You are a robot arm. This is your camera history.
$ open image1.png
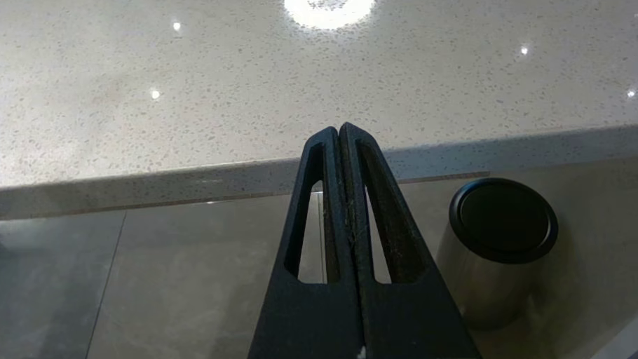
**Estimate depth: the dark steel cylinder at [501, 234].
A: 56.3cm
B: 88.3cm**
B

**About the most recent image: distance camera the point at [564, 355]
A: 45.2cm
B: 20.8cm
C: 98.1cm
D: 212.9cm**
C

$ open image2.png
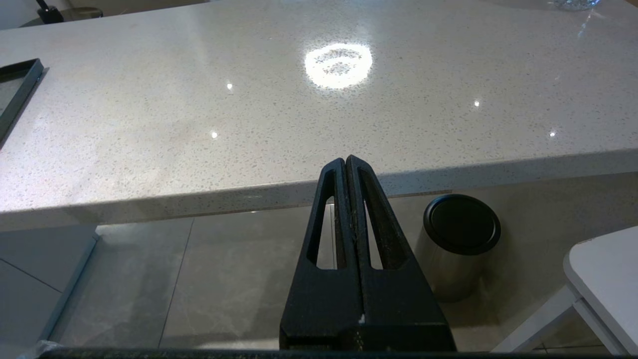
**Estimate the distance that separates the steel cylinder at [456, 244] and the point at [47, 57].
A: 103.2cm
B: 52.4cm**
A

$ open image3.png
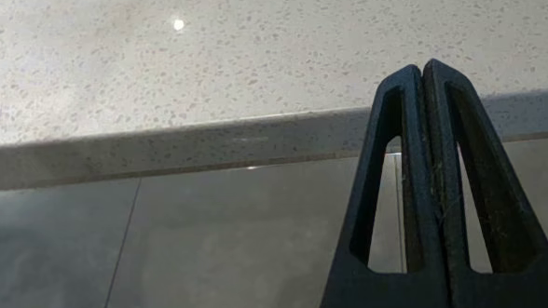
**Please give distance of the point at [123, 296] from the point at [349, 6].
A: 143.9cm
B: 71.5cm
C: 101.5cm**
C

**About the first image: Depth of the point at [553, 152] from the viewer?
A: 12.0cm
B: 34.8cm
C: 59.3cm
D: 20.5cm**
B

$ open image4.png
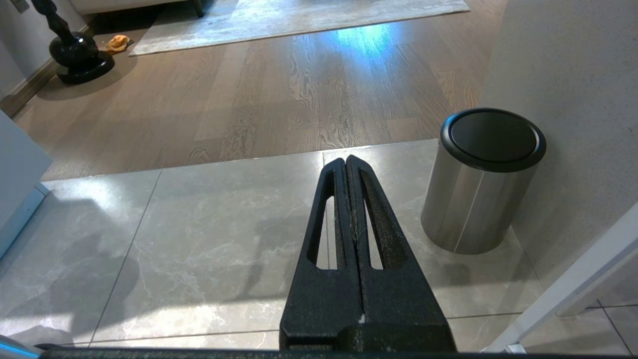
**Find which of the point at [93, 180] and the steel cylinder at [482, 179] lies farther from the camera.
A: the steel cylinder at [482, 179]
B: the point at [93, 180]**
B

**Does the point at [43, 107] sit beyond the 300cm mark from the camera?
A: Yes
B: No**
B

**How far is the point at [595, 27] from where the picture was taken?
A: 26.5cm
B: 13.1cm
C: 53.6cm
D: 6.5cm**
C

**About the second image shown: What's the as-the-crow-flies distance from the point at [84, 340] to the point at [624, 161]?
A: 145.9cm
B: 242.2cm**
A

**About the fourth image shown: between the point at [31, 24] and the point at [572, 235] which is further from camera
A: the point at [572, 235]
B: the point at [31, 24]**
B

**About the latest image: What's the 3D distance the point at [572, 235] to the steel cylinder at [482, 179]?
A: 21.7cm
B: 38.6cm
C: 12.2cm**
A

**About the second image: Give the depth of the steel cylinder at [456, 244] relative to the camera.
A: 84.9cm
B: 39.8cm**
A

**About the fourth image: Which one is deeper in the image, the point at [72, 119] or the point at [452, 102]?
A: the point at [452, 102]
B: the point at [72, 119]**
B

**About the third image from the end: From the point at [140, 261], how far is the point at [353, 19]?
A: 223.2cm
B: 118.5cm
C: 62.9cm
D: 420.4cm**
B

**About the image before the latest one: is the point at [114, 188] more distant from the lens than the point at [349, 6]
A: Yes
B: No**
A

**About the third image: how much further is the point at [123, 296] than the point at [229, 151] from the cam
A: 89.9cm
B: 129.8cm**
A

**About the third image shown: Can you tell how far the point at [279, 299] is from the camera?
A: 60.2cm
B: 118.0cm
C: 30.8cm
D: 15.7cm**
B

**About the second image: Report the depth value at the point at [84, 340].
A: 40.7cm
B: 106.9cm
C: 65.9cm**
B

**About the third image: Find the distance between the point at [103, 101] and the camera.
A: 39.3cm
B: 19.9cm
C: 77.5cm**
A

